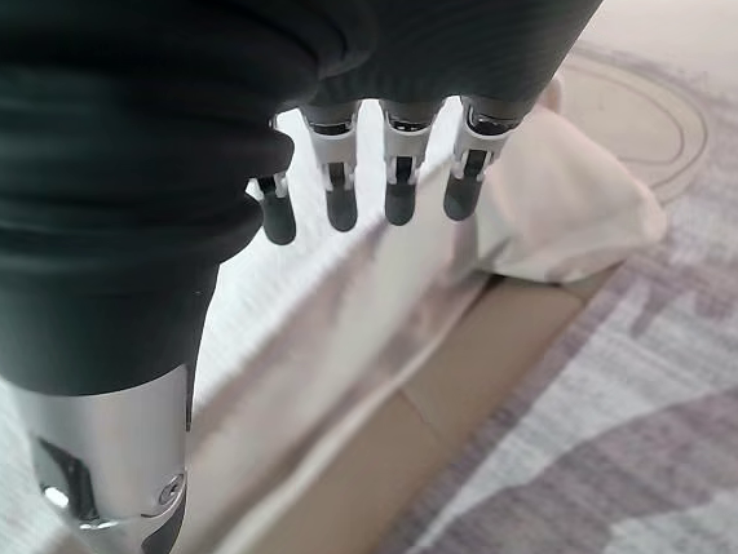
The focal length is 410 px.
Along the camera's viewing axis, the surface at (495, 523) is 53.9 cm out.
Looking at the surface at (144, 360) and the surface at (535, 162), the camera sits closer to the surface at (144, 360).
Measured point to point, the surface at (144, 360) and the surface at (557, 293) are 47.9 cm apart.
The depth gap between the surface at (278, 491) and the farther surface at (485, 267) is 8.9 cm.
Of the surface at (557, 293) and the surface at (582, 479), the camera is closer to the surface at (557, 293).
